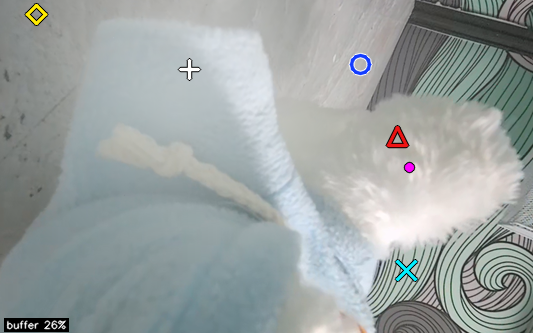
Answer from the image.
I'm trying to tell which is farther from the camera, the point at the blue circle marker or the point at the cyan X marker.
The point at the cyan X marker
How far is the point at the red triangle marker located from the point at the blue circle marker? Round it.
44 cm
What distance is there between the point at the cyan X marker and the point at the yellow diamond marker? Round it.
74 cm
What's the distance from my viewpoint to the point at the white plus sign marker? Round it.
9 cm
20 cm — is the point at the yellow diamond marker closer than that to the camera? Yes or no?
Yes
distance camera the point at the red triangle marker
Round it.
15 cm
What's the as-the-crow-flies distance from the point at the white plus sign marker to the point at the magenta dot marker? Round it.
9 cm
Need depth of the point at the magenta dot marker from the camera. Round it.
14 cm
